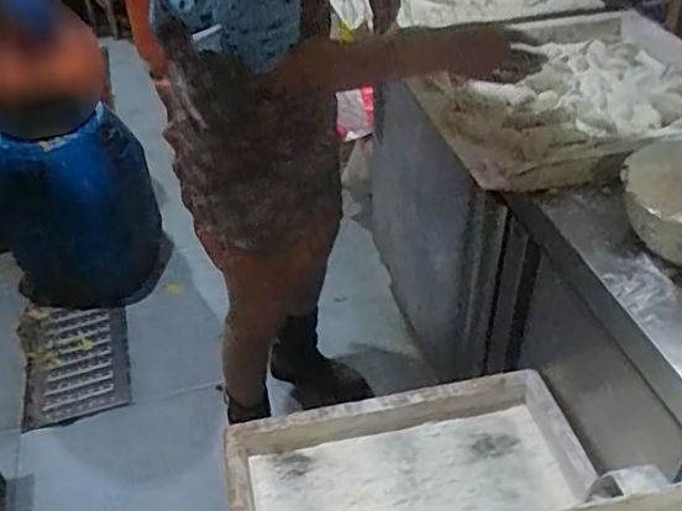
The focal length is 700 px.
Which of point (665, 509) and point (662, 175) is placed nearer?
point (665, 509)

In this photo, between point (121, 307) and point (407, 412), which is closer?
point (407, 412)

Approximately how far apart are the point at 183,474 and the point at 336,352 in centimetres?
69.9

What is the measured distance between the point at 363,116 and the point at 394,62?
2.522ft

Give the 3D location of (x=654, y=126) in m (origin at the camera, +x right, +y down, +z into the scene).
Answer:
(0.452, -0.184, 1.052)

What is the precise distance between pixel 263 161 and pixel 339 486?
56.9cm

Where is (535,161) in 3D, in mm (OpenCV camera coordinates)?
(263, -126, 979)

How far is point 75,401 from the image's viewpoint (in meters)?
1.879

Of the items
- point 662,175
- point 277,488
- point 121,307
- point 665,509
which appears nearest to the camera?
point 665,509

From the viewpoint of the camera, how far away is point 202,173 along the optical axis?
120.9cm

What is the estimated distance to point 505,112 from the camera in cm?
112.0

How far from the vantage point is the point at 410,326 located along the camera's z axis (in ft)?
6.110

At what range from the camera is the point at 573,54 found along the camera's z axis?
128.9 centimetres

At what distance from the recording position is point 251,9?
0.968m

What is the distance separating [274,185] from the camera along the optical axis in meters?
1.251

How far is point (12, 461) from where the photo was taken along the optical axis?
1.693 meters

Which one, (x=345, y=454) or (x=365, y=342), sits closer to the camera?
(x=345, y=454)

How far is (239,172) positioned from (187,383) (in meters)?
0.867

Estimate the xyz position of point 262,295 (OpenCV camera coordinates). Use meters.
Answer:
(-0.152, 0.078, 1.340)

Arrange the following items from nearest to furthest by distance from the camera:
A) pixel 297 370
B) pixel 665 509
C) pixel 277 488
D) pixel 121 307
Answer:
pixel 665 509, pixel 277 488, pixel 297 370, pixel 121 307

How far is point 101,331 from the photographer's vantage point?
2.067 meters

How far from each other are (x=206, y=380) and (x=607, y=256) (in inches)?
49.74

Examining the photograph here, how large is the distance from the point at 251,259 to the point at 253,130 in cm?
26.5
